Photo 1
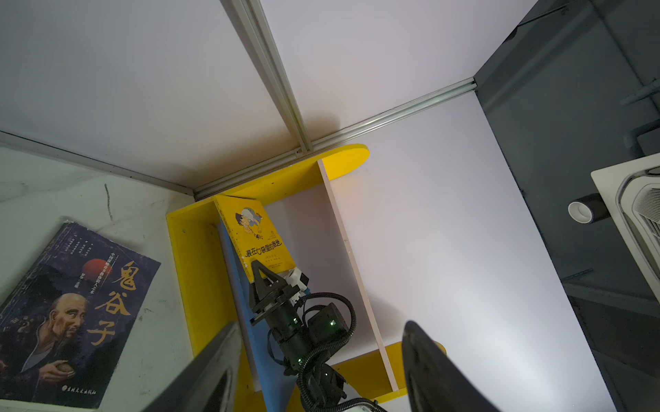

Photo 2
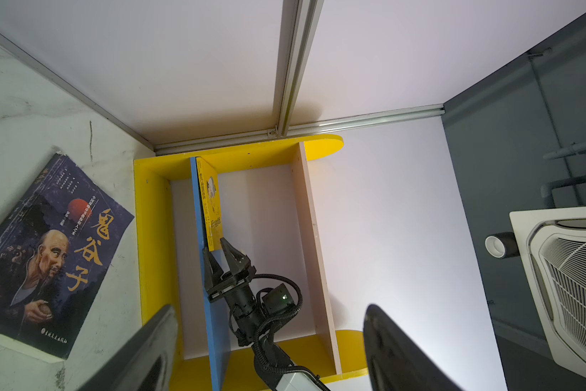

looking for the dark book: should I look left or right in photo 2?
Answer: left
